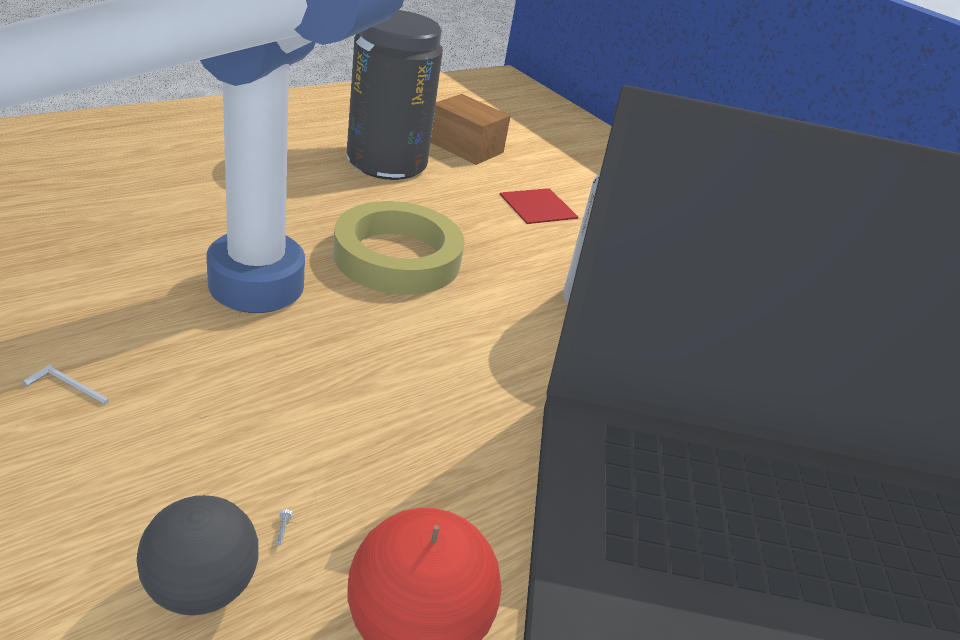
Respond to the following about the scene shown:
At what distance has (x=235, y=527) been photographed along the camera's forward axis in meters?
0.386

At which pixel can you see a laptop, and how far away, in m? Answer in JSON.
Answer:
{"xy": [755, 388], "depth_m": 0.546}

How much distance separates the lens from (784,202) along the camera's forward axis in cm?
50.1

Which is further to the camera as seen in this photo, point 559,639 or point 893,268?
point 893,268

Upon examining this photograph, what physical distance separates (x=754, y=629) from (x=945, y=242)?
0.878 ft

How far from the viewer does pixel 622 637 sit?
1.365 feet

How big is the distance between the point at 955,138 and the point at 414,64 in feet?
1.572

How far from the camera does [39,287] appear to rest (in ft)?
1.908

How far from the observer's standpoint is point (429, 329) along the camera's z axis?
617 millimetres

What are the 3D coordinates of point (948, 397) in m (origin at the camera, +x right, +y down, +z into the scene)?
(0.314, 0.052, 0.538)

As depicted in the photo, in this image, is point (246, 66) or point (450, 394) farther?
point (450, 394)

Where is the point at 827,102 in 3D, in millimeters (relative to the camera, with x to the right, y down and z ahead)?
(337, -211, 780)

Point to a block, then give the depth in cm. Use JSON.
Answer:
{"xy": [469, 128], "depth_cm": 84.3}

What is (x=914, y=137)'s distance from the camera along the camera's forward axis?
28.53 inches

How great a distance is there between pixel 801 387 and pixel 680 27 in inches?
19.97

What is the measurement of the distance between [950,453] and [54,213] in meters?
0.704

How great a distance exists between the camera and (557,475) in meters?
0.500

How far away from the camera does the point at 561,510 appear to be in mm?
478

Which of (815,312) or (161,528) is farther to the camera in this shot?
(815,312)
